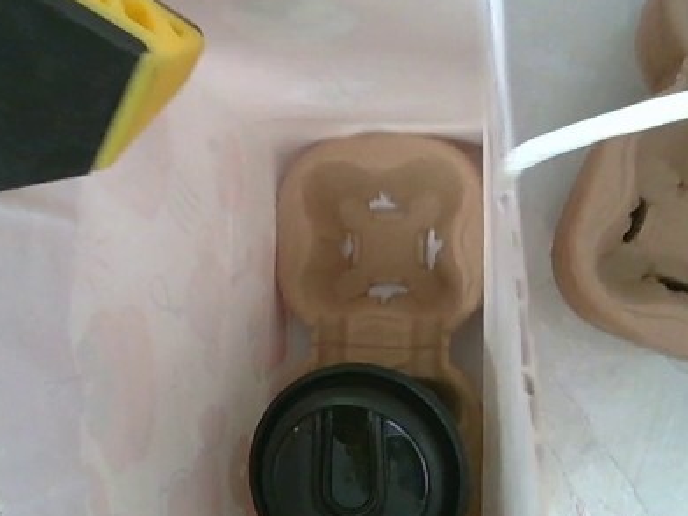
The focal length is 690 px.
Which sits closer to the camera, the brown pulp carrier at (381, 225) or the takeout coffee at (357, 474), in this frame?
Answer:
the takeout coffee
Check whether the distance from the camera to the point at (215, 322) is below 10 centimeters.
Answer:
no
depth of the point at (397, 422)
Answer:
26.3 centimeters
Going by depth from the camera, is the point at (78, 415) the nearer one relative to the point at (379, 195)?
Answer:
yes
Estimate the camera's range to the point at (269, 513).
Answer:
26.8 centimeters
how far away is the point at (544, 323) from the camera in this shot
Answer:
38.4 centimeters
